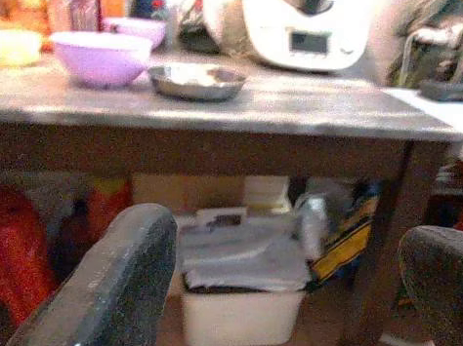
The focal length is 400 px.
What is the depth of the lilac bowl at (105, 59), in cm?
55.4
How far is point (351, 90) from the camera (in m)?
0.80
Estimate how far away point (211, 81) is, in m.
0.67
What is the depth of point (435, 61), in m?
1.00
